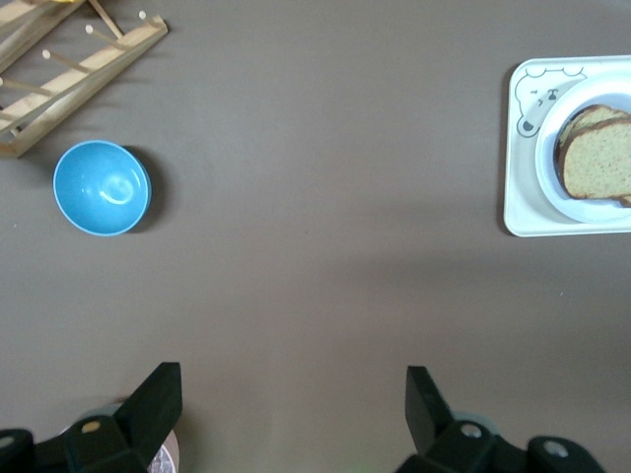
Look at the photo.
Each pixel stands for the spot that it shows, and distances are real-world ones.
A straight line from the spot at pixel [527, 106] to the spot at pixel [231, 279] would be 53.5 centimetres long.
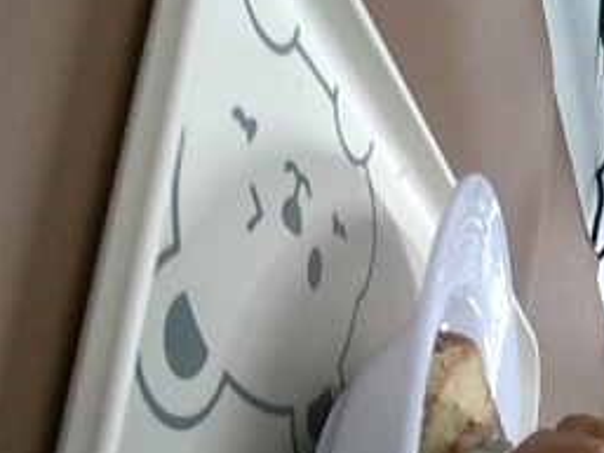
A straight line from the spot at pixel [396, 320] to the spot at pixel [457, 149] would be 10.2 centimetres long.
